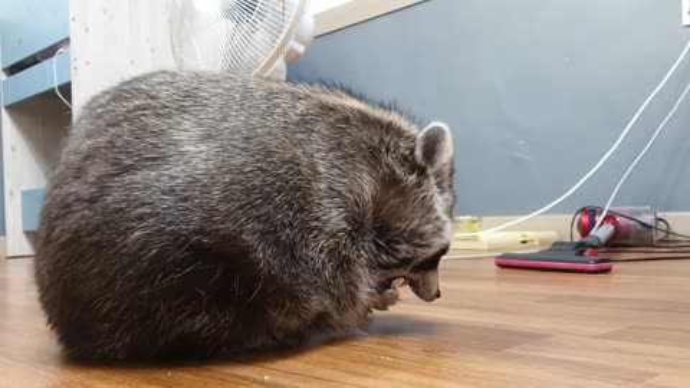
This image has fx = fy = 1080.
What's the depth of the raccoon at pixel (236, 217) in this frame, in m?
~1.193 meters
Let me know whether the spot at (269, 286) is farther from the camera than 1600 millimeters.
No
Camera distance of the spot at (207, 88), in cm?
~129.1 centimeters
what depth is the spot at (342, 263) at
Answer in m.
~1.284 meters
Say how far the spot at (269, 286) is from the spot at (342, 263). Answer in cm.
~11.1 centimeters
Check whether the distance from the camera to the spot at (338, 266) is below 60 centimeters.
No
